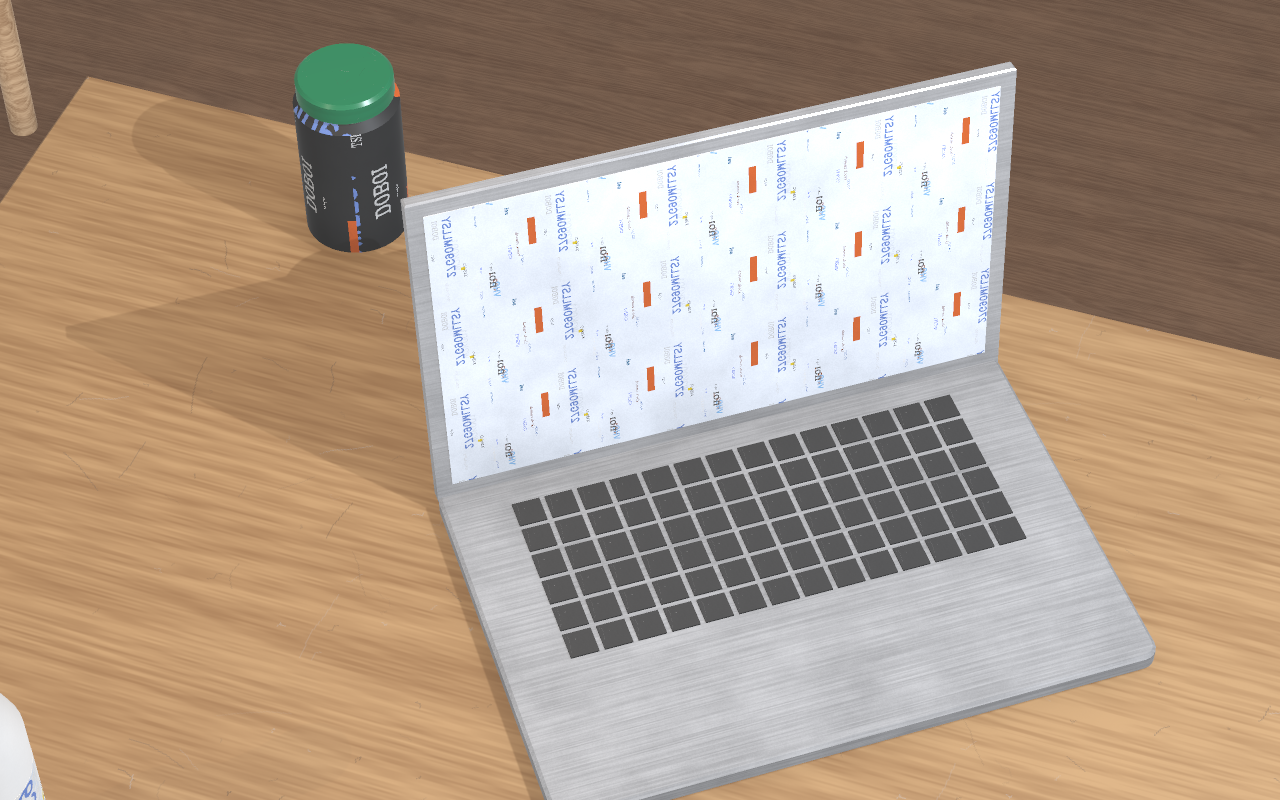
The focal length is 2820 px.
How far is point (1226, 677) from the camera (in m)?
1.509
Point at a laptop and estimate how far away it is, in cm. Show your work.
Pixel: (752, 444)
Edge pixels: (690, 134), (839, 752)
Apparent span = √((839 − 690)² + (752 − 134)²) = 636 px
True span ≈ 33.1 cm
Depth = focal length × true span ÷ apparent span = 2820 × 33.1 ÷ 636 = 146.8 cm
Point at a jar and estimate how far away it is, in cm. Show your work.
Pixel: (350, 147)
Edge pixels: (340, 44), (363, 251)
Apparent span = √((363 − 340)² + (251 − 44)²) = 208 px
True span ≈ 12.9 cm
Depth = focal length × true span ÷ apparent span = 2820 × 12.9 ÷ 208 = 174.9 cm
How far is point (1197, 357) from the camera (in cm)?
166.2
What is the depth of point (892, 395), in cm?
162.6
